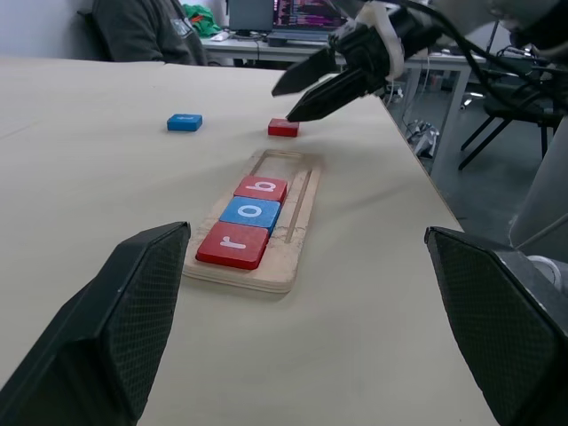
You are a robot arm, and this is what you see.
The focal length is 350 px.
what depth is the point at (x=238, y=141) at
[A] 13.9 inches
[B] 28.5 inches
A
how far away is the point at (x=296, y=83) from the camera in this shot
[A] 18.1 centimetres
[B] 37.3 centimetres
B
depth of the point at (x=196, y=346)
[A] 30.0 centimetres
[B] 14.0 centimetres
B
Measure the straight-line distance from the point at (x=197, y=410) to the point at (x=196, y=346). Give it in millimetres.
31 millimetres
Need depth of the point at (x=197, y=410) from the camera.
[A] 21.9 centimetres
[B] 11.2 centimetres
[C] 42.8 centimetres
B
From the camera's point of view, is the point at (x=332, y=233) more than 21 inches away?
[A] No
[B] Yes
A
